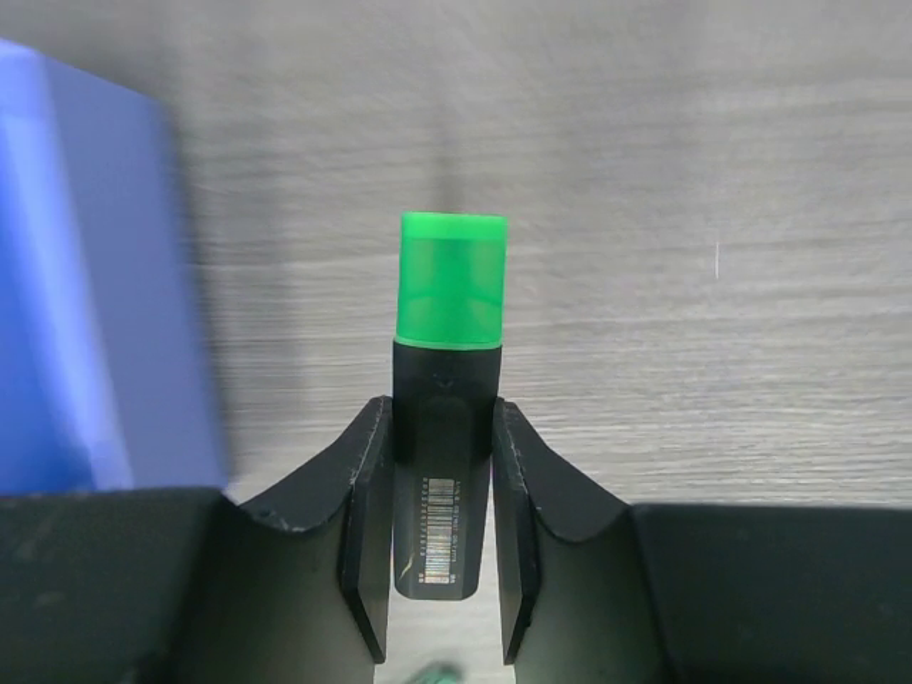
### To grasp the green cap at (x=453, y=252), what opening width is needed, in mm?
25 mm

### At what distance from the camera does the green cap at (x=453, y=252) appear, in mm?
127 mm

